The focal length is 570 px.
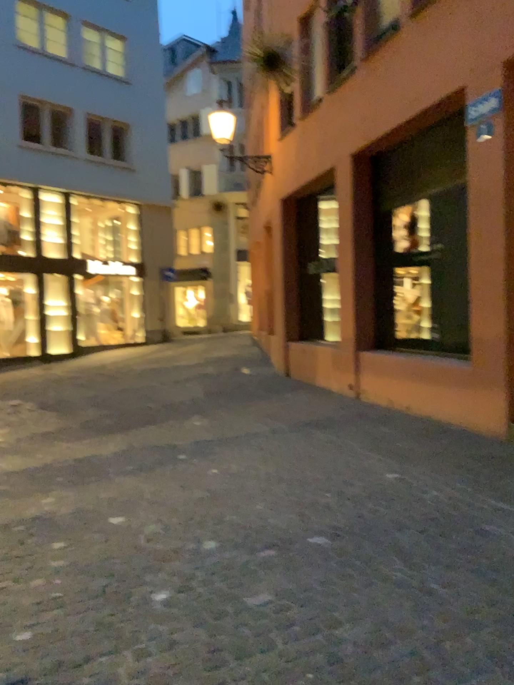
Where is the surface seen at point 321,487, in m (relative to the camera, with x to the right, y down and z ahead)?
(0.47, 1.09, 4.10)

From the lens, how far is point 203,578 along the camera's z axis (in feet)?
9.33

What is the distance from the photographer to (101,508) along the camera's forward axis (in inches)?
161

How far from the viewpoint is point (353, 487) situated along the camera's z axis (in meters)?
4.04

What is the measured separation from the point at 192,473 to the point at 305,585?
2.18 meters

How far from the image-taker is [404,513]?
347cm

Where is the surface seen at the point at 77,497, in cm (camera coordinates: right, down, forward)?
(-137, 125, 440)

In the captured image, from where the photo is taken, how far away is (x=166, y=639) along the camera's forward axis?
2336 mm

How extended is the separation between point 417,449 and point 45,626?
3.33 metres

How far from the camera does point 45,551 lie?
132 inches

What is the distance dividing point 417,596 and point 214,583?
95 cm

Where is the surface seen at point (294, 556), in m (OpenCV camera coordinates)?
(0.20, 1.16, 3.00)

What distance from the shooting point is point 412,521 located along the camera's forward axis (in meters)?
3.35

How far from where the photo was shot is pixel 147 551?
10.6 feet

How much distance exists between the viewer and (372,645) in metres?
2.18
